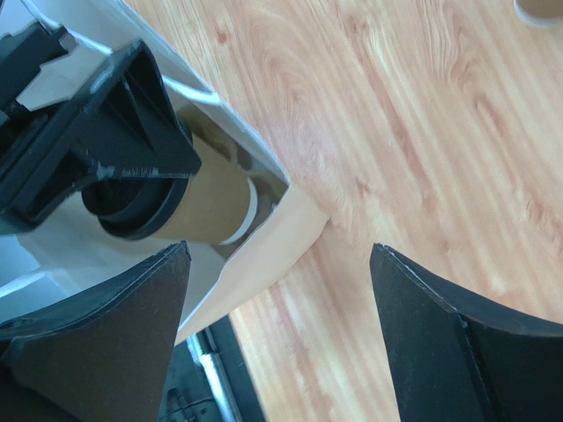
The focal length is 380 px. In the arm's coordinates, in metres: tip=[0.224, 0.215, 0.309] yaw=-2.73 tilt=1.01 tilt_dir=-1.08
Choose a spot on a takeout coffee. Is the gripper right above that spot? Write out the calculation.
Takeout coffee: pixel (204, 207)
Going straight down, the gripper lands at: (314, 255)
Offset right in the image ≈ -0.061 m
Offset up in the image ≈ 0.031 m
Image right, in the arm's axes = (cos(yaw), sin(yaw)) = (cos(-2.73), sin(-2.73)) = (-0.916, -0.400)
Image up, in the arm's axes = (-sin(yaw), cos(yaw)) = (0.400, -0.916)
Move = offset right * image right + offset up * image up = -0.061 * (-0.916, -0.400) + 0.031 * (0.400, -0.916) = (0.068, -0.004) m
Target = tip + move = (0.224, 0.215) + (0.068, -0.004) = (0.292, 0.211) m
Distance to move = sqrt(0.068^2 + (-0.004)^2) = 0.068 m
Lined up (within 0.02 m)? 0.068 >= 0.02, so no
